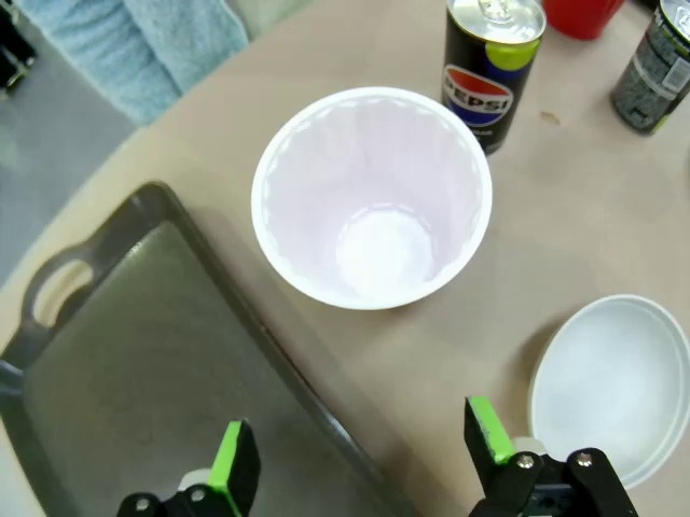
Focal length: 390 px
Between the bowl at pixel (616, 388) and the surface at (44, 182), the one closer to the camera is the bowl at pixel (616, 388).
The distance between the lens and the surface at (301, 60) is 29.7 centimeters.
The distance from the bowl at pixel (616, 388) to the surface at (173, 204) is 31.1 centimeters.
